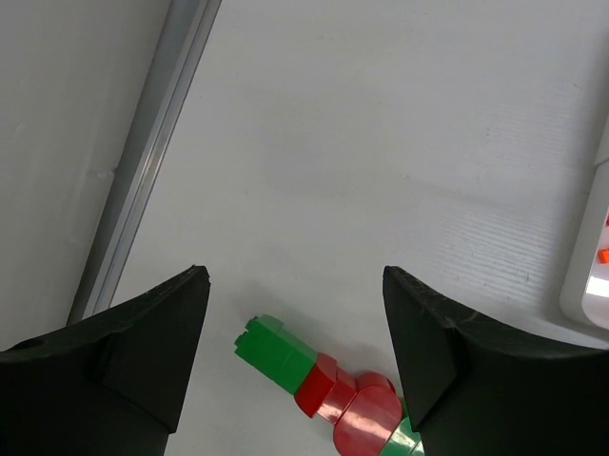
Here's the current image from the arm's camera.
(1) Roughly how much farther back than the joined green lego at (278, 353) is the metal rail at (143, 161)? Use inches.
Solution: 6.1 inches
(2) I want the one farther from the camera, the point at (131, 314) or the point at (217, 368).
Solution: the point at (217, 368)
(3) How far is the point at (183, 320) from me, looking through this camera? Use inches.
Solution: 4.8 inches
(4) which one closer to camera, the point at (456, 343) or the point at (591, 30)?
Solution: the point at (456, 343)
